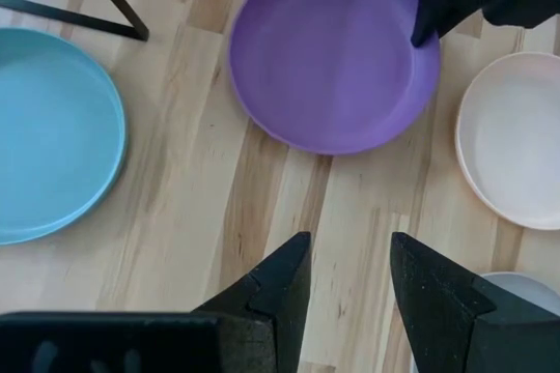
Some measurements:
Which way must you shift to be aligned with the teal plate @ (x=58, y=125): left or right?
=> Left!
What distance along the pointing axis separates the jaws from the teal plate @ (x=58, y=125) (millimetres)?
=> 205 mm forward.
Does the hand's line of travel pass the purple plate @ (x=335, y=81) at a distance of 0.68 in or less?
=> Nope
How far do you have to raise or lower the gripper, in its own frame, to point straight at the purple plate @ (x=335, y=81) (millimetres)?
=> Go 43 mm up.
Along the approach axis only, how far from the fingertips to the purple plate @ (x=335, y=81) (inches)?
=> It's 9.9 in.
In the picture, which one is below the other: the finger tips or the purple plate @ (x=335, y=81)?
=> In the picture, the finger tips are below the purple plate @ (x=335, y=81).
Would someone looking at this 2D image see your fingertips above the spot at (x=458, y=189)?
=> Nope.
